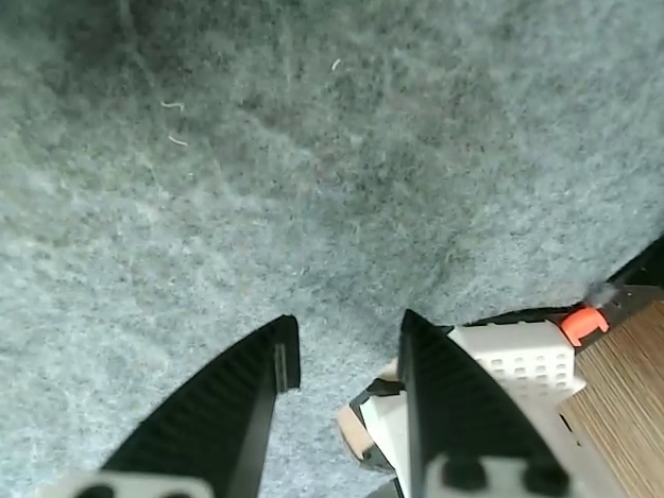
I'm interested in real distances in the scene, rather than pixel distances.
dist the spot at pixel (450, 321) to the spot at pixel (53, 126):
16.2 centimeters
the spot at pixel (192, 162) camera range:
13.4 centimeters
the spot at pixel (376, 121) distance from lens:
13.9 centimeters
depth at the spot at pixel (94, 182):
13.2 centimeters
